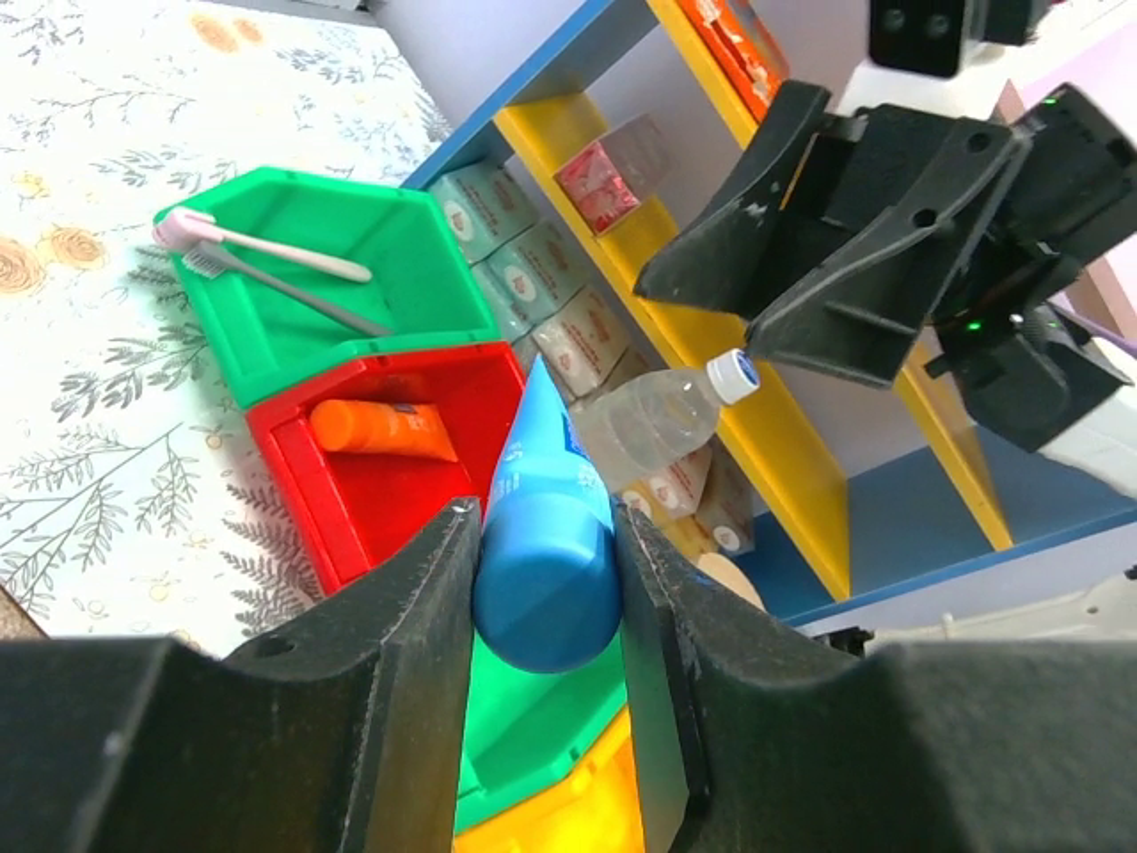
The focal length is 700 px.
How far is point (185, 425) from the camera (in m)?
0.367
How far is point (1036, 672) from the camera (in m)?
0.033
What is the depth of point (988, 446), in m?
0.611
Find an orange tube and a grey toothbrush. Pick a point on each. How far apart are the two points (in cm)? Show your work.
Orange tube: pixel (345, 425), depth ~ 37.0 cm
Grey toothbrush: pixel (206, 258), depth ~ 36.0 cm
Offset across the image ~ 11.1 cm
Depth offset = 37.0 - 36.0 = 1.0 cm
Straight-line distance = sqrt(offset across the image**2 + depth offset**2) = sqrt(11.1**2 + 1.0**2) = 11.1 cm
